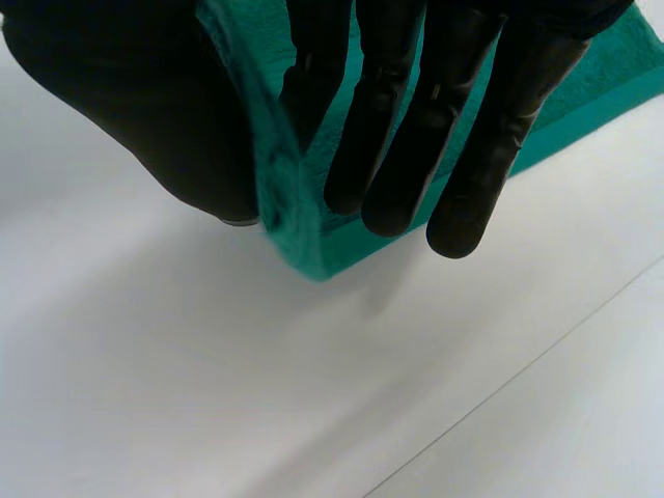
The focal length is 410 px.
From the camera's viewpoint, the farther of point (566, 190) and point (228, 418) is point (566, 190).
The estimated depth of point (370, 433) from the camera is 0.197 m.
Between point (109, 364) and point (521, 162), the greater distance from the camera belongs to point (521, 162).
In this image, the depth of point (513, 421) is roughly 0.212 m.
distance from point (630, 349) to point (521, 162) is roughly 0.124 m
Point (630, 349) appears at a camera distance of 0.232 m.
